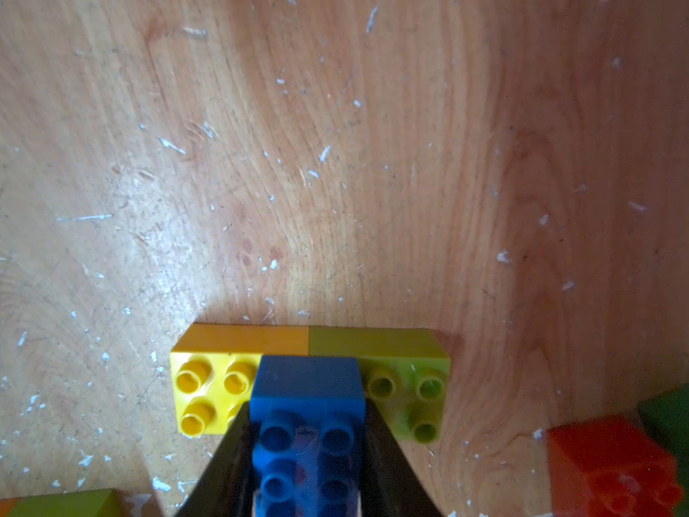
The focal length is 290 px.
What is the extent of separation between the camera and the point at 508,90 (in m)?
0.10

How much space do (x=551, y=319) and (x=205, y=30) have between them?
0.16m

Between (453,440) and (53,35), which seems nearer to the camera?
(53,35)

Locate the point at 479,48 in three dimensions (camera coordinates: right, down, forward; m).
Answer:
(0.042, -0.063, 0.098)

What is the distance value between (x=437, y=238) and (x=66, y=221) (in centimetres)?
14.1

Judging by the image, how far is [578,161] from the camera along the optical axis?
0.361ft

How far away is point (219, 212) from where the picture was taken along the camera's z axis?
0.10 meters

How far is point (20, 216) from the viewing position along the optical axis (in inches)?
3.79

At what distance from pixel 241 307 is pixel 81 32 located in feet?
0.34

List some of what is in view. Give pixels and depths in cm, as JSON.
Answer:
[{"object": "blue brick", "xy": [306, 379], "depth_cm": 8.2}]

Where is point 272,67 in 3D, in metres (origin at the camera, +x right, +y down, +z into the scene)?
(-0.024, -0.059, 0.093)

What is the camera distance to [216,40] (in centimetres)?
8.9

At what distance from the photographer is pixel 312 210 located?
10.6 cm

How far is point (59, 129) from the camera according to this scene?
90mm

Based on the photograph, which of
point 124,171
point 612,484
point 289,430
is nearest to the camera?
point 289,430

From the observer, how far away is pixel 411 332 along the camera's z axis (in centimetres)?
11.8

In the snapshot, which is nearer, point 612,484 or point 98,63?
point 98,63

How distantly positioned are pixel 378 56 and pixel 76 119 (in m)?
0.11
